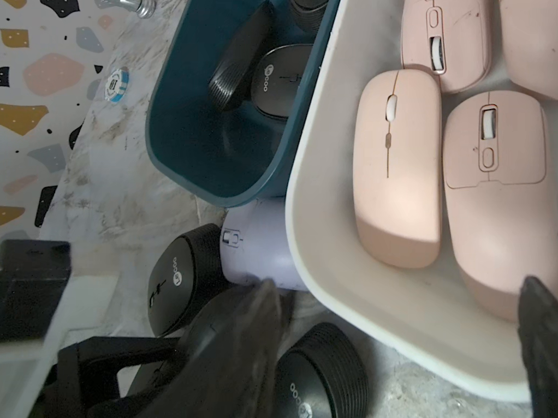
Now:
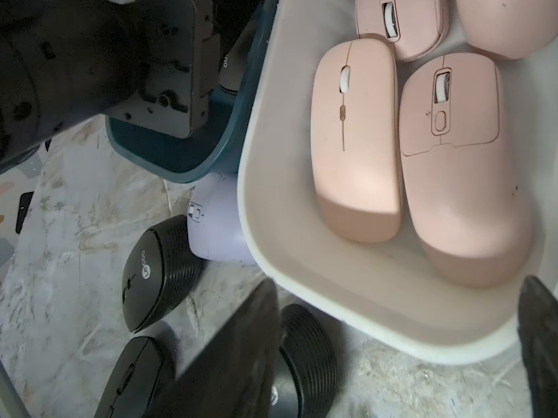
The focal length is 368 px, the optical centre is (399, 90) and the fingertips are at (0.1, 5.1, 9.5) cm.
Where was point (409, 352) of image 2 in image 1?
[444, 378]
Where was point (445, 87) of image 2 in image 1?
[492, 124]
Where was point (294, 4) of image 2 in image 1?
[345, 33]
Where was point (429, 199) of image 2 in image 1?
[472, 232]
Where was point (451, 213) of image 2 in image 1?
[493, 248]
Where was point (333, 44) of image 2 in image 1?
[378, 72]
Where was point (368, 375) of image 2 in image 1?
[398, 399]
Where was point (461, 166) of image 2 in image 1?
[506, 203]
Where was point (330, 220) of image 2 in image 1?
[367, 243]
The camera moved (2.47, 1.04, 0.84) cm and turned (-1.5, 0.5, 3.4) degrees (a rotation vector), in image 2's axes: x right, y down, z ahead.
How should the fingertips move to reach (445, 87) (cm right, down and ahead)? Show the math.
Same point in image 1: (492, 124)
Lens distortion: small
With the camera's turn undone = (492, 124) rotated by (1.5, -0.5, -3.4) degrees = (490, 109)
Disparity in x = 490 - 445 = 45 px
Pixels from centre = 490 - 399 = 91 px
Depth = (focal length * move right - pixels from centre * move ahead) / disparity = (368 * 2.47 - 91 * 0.84) / 45 = (908.96 - 76.44) / 45 = 832.52 / 45 = 18.5 cm
Right of the camera = (x - centre x) * depth / focal length = (445 - 399) * 18.5 / 368 = 2.3 cm
Down from the camera = (y - centre y) * depth / focal length = (87 - 90) * 18.5 / 368 = -0.2 cm
Offset = (right, down, depth) - fingertips = (2.3, -0.2, 18.5) - (0.1, 5.1, 9.5) = (2.2, -5.3, 9.0) cm
Between the fingers? no
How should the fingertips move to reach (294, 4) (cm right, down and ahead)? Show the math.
Same point in image 1: (345, 33)
Lens distortion: small
With the camera's turn undone = (345, 33) rotated by (1.5, -0.5, -3.4) degrees = (338, 26)
Disparity in x = 338 - 294 = 44 px
Pixels from centre = 338 - 399 = -61 px
Depth = (focal length * move right - pixels from centre * move ahead) / disparity = (368 * 2.47 - (-61) * 0.84) / 44 = (908.96 - (-51.24)) / 44 = 960.2 / 44 = 21.8 cm
Right of the camera: about -6.2 cm
Down from the camera: about -4.8 cm
Offset = (right, down, depth) - fingertips = (-6.2, -4.8, 21.8) - (0.1, 5.1, 9.5) = (-6.3, -9.9, 12.3) cm
Between the fingers? no
